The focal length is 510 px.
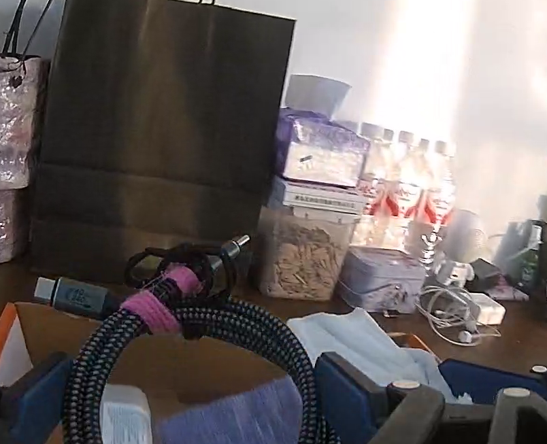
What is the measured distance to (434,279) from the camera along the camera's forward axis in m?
0.778

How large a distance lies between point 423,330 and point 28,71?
55.8 centimetres

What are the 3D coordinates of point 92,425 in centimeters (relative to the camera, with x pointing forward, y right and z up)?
(12.6, -4.8, -5.6)

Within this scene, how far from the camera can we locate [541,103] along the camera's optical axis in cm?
79.9

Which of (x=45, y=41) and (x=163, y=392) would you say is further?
(x=45, y=41)

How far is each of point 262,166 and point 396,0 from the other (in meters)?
0.343

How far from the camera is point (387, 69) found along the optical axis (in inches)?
27.73

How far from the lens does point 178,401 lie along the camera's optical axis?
0.377 m

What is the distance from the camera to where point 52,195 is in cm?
52.6

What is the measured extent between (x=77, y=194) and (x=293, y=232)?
255mm

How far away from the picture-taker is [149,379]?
37.1 cm

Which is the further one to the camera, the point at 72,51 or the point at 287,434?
the point at 72,51

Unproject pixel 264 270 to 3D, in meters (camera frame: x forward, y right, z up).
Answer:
(0.623, -0.011, -0.059)

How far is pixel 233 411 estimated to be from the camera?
27.6 cm

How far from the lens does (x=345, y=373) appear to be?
13.3 cm

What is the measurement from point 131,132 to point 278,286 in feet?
0.837

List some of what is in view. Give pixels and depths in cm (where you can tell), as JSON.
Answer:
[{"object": "open cardboard box", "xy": [9, 348], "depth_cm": 29.4}, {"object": "purple cloth", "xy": [234, 436], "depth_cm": 26.8}, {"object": "white bottle", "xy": [128, 430], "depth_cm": 24.3}, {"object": "black paper bag", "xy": [166, 150], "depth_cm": 54.8}, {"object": "coiled black braided cable", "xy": [91, 396]}, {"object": "tissue", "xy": [350, 334]}]
